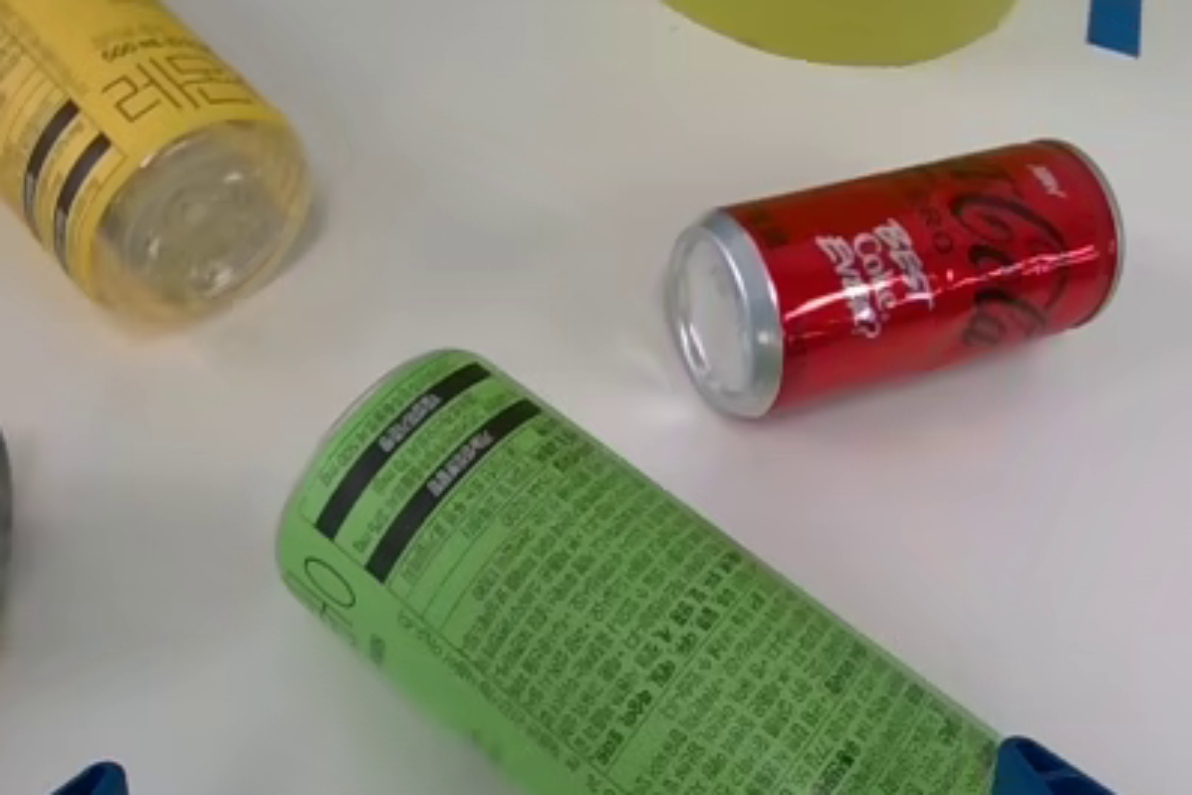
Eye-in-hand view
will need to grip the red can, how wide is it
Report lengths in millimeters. My estimate is 49 millimeters.
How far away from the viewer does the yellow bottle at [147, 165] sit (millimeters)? About 253 millimeters from the camera.
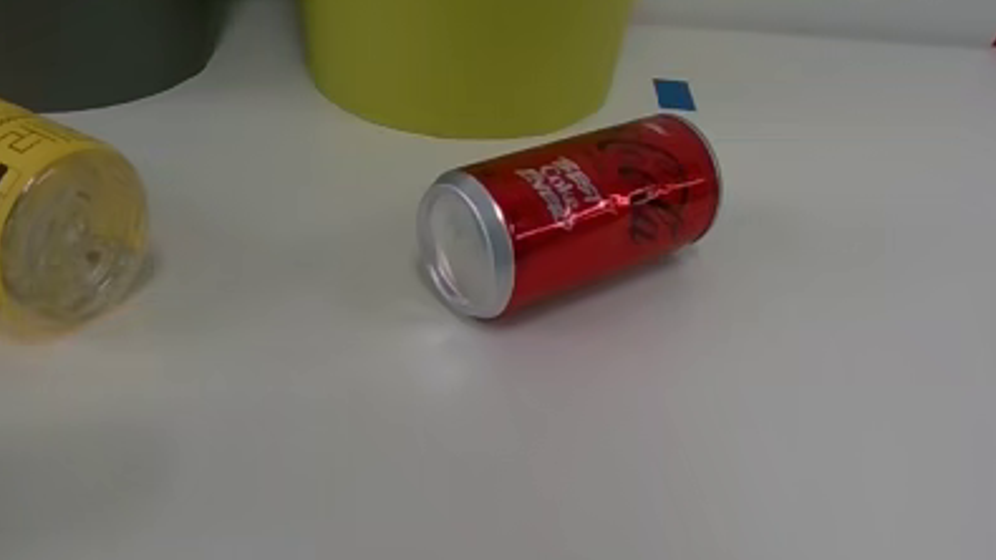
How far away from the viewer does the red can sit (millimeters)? About 320 millimeters from the camera.
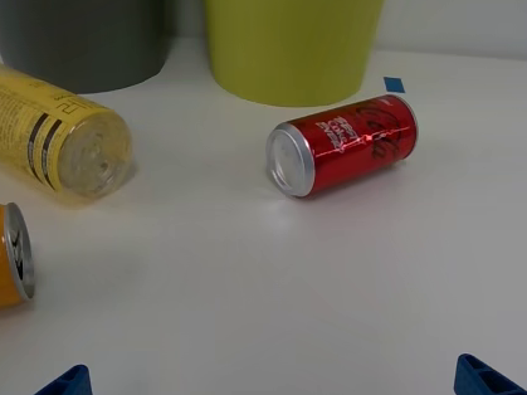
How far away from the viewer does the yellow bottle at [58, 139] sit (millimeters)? About 293 millimeters from the camera.
